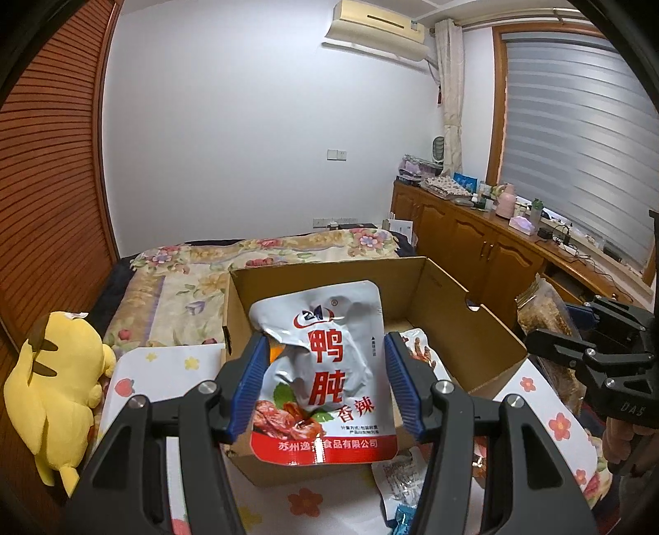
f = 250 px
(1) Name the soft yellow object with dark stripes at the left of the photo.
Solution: A plush toy
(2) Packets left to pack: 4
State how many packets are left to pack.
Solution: There are 4 packets left to pack.
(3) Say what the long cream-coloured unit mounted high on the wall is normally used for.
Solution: Cooling or heating the room
(4) Check whether the distance from the camera to the point at (523, 157) is below 8 feet.
Solution: Yes
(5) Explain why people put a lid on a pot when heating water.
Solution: A lid keeps the heat in, so the water boils sooner.
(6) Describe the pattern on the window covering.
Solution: It has horizontal grey stripes in lighter and darker bands.
(7) Identify whichever of the open cardboard box at (453, 296) and the floral bed at (198, 284) lies farther from the camera.
Solution: floral bed
(8) Which one is more distant from the lens: the point at (398, 211) or the spot at (474, 243)?
Solution: point at (398, 211)
